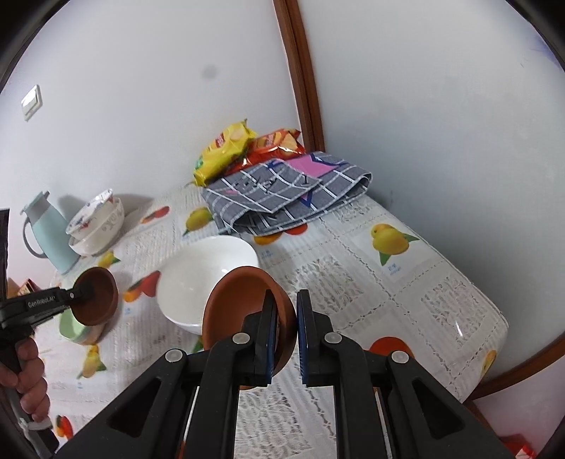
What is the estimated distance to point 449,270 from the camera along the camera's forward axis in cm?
21.7

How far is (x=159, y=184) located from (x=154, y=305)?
0.43 m

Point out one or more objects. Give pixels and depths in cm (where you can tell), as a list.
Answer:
- orange-brown bowl (236, 300): 12.5 cm
- white bowl (202, 279): 25.9 cm
- dark brown bowl (94, 300)

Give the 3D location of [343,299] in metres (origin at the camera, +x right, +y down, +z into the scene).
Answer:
(0.062, 0.065, 0.227)

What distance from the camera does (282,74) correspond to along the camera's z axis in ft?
1.68

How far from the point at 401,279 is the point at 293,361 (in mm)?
150

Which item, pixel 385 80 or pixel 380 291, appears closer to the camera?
pixel 380 291

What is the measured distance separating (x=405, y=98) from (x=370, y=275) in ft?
1.08

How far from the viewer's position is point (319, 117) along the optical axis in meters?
0.58

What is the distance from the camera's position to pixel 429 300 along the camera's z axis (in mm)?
197

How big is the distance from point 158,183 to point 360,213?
1.812 ft

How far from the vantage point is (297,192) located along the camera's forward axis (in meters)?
0.34

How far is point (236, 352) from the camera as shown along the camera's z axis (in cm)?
6.9

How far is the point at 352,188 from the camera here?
34.3cm

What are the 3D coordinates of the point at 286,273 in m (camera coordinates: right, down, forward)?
(-0.001, 0.041, 0.272)

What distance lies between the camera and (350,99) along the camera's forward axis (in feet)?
1.41

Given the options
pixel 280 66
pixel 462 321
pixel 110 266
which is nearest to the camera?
pixel 462 321

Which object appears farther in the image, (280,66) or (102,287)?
(280,66)
